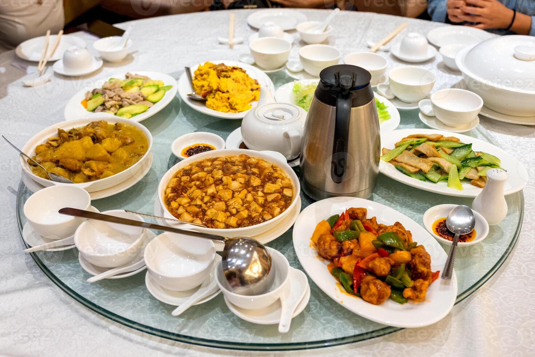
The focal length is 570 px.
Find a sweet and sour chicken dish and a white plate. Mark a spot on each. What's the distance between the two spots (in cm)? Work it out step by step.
Sweet and sour chicken dish: at (373, 257), depth ≈ 77.9 cm
White plate: at (356, 304), depth ≈ 74.6 cm
Gap across the image ≈ 6.4 cm
Depth gap = 77.9 - 74.6 = 3.3 cm
Total distance = sqrt(gap across the image^2 + depth gap^2) = sqrt(6.4^2 + 3.3^2) = 7.2 cm
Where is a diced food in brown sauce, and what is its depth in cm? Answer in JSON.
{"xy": [229, 192], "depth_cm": 89.8}
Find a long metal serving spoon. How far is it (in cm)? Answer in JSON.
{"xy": [235, 254], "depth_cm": 76.2}
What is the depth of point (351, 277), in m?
0.777
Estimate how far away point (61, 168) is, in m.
0.965
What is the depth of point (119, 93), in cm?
120.5
